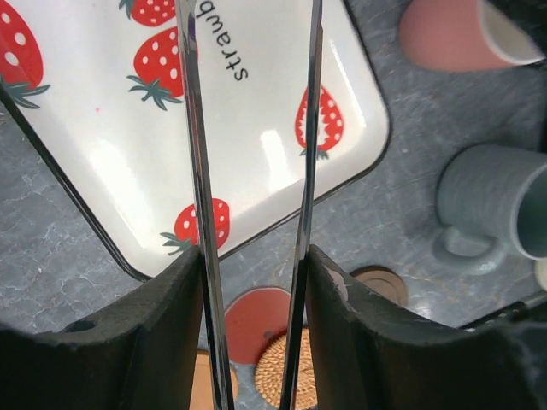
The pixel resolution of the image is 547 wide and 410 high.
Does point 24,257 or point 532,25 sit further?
point 24,257

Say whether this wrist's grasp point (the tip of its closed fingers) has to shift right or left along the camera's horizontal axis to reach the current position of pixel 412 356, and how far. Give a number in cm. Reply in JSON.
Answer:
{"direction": "right", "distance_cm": 2.5}

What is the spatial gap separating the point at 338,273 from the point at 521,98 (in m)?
0.391

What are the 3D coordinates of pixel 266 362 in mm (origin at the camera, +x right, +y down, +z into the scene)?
(-8, 155, 363)

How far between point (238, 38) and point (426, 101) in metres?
0.189

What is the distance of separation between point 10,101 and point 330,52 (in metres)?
0.248

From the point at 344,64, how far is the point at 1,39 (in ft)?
0.858

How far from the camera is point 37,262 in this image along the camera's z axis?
0.289 meters

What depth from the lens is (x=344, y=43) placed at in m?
0.316

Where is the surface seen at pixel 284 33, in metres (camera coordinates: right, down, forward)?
(0.008, -0.140, 0.303)

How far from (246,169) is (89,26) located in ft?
0.524

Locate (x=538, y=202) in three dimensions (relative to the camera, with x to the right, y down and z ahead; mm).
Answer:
(257, -2, 368)

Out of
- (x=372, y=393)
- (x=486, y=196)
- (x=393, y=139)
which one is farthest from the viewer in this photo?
(x=393, y=139)

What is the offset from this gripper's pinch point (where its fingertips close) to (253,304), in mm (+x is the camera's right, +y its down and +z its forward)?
(-11, 76, 204)

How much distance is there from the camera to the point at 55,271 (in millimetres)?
295

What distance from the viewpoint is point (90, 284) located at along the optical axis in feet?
1.001

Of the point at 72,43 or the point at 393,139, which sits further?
the point at 393,139

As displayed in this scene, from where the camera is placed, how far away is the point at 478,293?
1.421 ft

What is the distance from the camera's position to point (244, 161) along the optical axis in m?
0.317

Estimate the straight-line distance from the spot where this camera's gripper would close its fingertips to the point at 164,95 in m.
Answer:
0.191

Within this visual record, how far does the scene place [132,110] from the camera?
28.3cm

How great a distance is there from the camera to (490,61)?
0.264 m

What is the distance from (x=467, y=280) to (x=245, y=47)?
0.346m

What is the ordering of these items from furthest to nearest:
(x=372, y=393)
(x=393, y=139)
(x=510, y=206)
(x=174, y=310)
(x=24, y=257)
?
(x=393, y=139) → (x=510, y=206) → (x=24, y=257) → (x=174, y=310) → (x=372, y=393)

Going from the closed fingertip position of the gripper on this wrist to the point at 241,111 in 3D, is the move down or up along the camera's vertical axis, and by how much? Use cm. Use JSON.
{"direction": "up", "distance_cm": 9.7}

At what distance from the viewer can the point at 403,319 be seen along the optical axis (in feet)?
0.253
